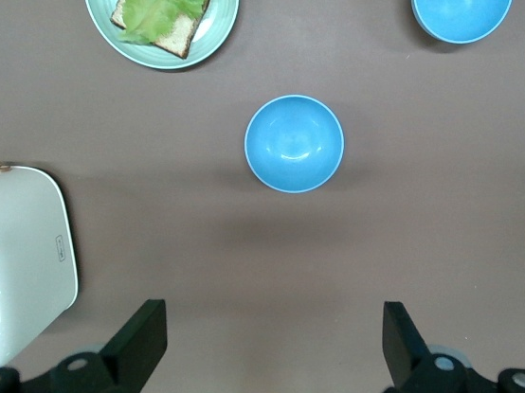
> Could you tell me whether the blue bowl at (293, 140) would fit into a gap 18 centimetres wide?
yep
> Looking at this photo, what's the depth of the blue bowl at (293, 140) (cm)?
54.0 centimetres
